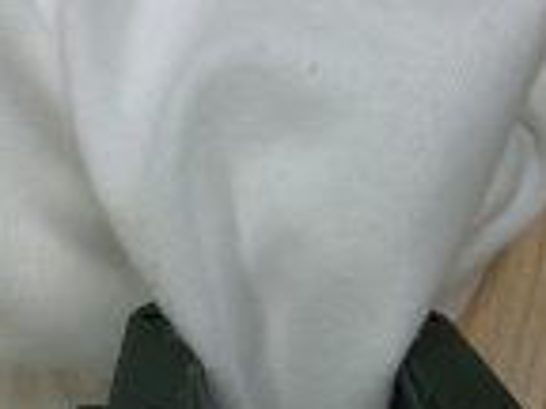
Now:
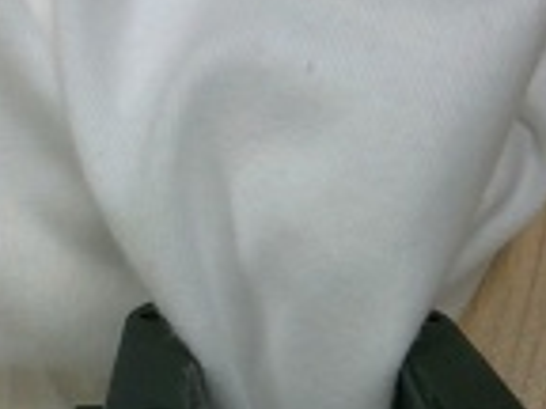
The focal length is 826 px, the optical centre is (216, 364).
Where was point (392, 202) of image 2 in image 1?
[398, 204]
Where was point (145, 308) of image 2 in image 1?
[147, 308]
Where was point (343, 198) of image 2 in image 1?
[349, 200]
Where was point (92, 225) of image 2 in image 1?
[96, 224]
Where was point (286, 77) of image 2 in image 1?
[294, 78]
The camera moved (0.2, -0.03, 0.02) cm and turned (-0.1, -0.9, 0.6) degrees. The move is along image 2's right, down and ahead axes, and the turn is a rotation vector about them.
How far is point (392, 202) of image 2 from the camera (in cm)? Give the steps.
In image 1: (398, 204)
Lens distortion: small
Corrected for the turn = (398, 204) rotated by (0.1, 0.9, -0.6) degrees = (410, 200)
Disparity in x = 410 - 392 = 18 px
Pixels from centre = 410 - 216 = 194 px
Depth = (focal length · move right - pixels from centre · move ahead) / disparity = (826 · 0.2 - 194 · 0.02) / 18 = (165.2 - 3.88) / 18 = 161.32 / 18 = 9.0 cm
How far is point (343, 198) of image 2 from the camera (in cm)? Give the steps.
In image 1: (349, 200)
Lens distortion: small
Corrected for the turn = (349, 200) rotated by (0.1, 0.9, -0.6) degrees = (361, 197)
Disparity in x = 361 - 343 = 18 px
Pixels from centre = 361 - 216 = 145 px
Depth = (focal length · move right - pixels from centre · move ahead) / disparity = (826 · 0.2 - 145 · 0.02) / 18 = (165.2 - 2.9) / 18 = 162.3 / 18 = 9.0 cm
